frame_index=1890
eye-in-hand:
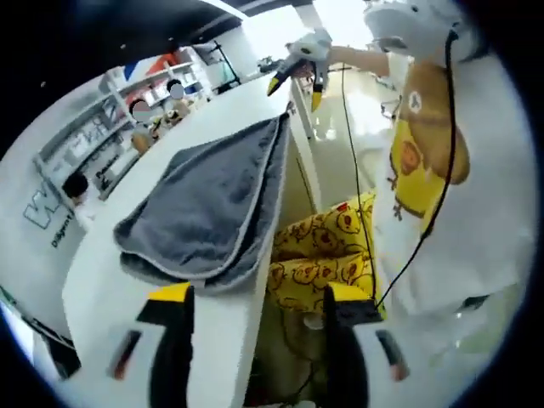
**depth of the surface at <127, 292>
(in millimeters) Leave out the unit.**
214

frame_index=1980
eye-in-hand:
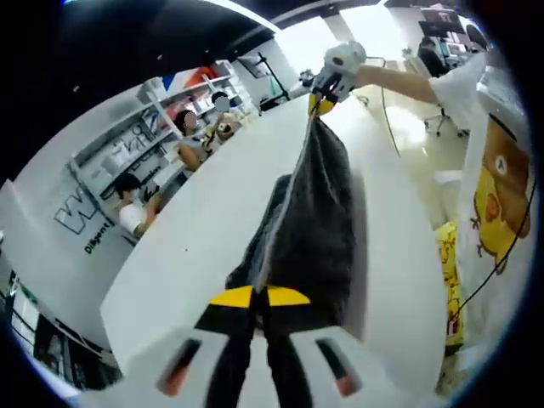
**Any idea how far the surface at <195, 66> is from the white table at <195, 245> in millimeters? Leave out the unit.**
5545

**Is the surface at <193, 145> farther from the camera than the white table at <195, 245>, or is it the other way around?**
surface at <193, 145>

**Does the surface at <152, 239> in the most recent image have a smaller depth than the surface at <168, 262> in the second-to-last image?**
nope

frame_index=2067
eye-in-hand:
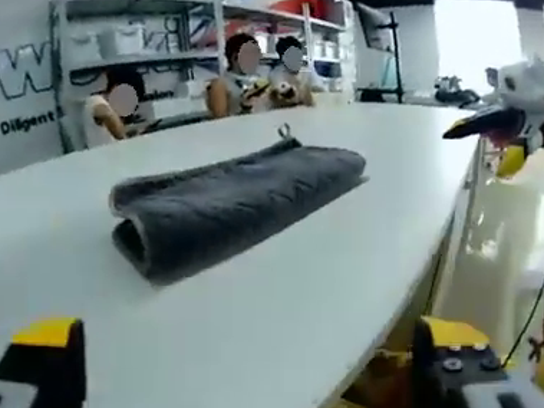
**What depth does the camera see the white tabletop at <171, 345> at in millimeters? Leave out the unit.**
188

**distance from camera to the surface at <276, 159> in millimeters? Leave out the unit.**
473

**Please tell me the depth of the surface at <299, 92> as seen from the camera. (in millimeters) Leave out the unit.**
1921

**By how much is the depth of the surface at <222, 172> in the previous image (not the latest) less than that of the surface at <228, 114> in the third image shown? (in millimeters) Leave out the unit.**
1113

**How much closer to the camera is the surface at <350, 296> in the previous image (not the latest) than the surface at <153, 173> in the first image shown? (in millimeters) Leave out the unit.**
381

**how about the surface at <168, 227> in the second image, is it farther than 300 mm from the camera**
yep

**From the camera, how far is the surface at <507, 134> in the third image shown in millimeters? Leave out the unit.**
355

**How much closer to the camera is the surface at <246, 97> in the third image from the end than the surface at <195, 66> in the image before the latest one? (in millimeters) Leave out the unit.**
2798

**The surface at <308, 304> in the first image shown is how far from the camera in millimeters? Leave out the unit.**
369

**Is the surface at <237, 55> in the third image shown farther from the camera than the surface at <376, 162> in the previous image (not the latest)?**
yep

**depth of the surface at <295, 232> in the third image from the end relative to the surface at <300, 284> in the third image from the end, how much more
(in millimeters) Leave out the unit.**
124

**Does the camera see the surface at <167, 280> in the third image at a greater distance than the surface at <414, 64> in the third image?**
nope

